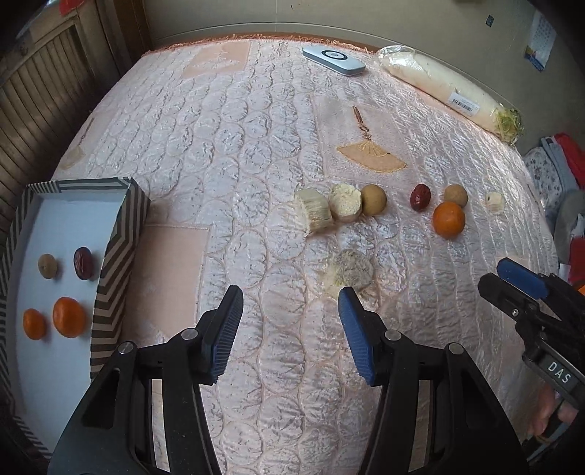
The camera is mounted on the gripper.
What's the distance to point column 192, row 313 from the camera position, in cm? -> 13.9 cm
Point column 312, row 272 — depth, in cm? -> 15.7 cm
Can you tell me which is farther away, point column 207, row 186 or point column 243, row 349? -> point column 207, row 186
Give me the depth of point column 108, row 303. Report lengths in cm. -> 11.2 cm
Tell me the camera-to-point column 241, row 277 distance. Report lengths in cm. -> 15.2 cm
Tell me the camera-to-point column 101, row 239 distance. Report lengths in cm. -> 14.9 cm
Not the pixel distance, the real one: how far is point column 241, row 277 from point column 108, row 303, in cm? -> 10.1 cm
